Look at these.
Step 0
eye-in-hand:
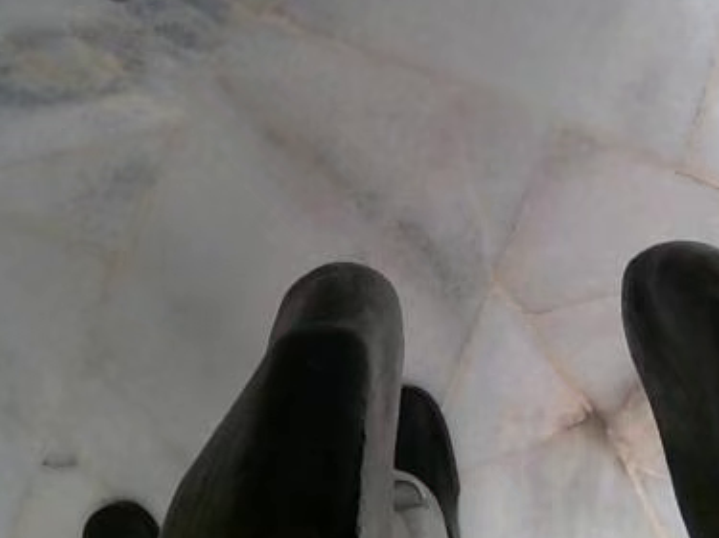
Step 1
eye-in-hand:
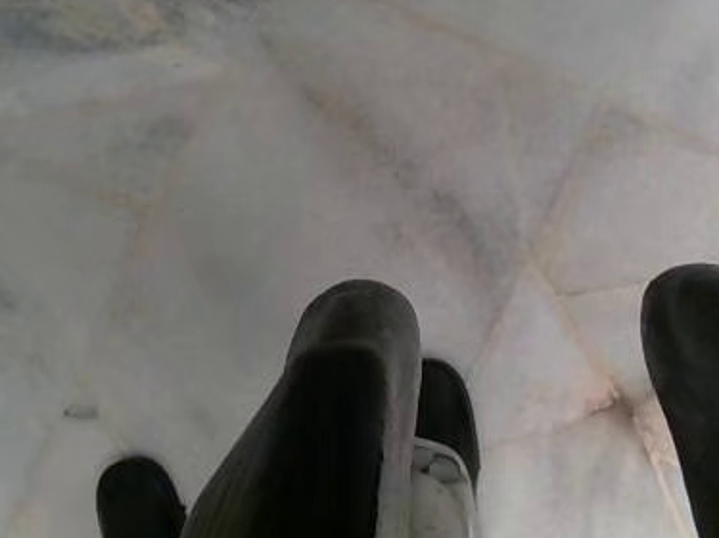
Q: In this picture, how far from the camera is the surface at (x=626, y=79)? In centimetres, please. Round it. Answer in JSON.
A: {"result_cm": 62}
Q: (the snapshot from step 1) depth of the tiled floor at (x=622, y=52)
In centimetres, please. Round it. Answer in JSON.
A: {"result_cm": 62}
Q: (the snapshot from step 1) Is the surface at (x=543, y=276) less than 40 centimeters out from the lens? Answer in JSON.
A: {"result": false}
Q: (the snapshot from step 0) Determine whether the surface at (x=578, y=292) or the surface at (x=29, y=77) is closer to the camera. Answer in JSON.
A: {"result": "surface at (x=578, y=292)"}
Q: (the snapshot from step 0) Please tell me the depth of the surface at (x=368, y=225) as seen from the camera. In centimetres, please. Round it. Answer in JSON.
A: {"result_cm": 67}
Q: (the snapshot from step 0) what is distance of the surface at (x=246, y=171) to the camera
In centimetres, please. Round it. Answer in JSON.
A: {"result_cm": 69}
